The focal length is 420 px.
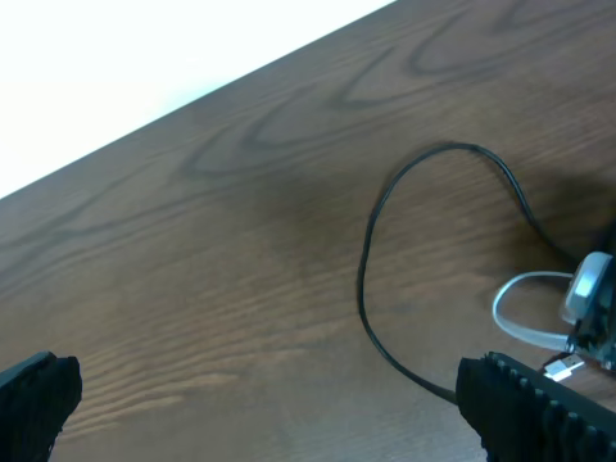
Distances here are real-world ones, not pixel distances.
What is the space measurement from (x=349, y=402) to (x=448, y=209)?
0.671 feet

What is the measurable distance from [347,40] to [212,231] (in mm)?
289

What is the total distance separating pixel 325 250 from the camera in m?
0.43

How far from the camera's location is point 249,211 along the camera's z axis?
0.47 meters

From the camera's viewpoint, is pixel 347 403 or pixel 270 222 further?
pixel 270 222

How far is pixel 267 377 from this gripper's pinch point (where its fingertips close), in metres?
0.32

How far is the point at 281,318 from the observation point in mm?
415

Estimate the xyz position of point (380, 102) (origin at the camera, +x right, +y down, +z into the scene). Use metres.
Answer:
(0.081, -0.146, 0.479)

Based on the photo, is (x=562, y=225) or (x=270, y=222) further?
(x=270, y=222)

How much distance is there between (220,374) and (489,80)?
16.36 inches

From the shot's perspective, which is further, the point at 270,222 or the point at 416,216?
the point at 270,222

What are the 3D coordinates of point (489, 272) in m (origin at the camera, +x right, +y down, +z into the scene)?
(0.163, 0.038, 0.391)

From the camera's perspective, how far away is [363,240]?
426 millimetres

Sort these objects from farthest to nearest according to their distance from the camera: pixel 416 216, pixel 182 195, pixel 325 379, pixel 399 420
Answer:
pixel 182 195, pixel 416 216, pixel 325 379, pixel 399 420

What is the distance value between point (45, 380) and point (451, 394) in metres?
0.35

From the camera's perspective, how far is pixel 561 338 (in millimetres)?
360

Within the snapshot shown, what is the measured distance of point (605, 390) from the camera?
13.43 inches

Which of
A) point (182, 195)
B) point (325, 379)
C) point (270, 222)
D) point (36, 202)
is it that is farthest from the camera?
point (36, 202)

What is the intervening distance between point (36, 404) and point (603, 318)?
279mm

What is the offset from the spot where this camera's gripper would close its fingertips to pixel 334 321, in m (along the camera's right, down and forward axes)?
(0.034, 0.053, 0.308)

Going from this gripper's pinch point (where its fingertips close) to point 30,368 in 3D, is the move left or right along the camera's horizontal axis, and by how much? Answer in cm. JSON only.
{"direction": "left", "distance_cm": 4.5}

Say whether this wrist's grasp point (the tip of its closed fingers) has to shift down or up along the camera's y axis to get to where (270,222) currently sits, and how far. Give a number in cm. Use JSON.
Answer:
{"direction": "up", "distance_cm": 4.3}

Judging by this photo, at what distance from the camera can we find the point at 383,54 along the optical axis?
1.645ft

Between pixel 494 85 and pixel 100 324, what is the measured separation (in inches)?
19.86

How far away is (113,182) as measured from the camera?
524mm

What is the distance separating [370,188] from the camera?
0.45 meters

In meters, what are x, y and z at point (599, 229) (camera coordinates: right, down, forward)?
(0.254, -0.002, 0.384)
